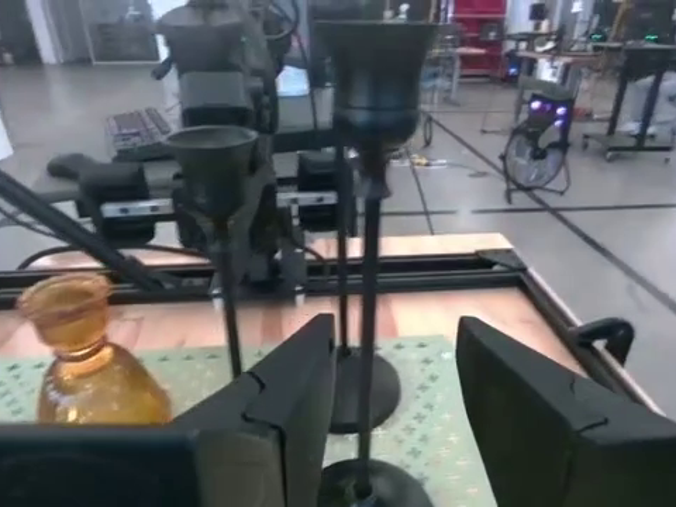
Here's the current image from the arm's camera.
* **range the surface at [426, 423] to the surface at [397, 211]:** 3.048m.
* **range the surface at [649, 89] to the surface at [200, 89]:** 5.433m.
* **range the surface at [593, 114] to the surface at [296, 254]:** 5.334m.
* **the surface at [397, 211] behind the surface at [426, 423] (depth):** 2.999m.
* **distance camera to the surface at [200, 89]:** 0.304m.
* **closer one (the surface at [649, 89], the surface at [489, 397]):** The surface at [489, 397].
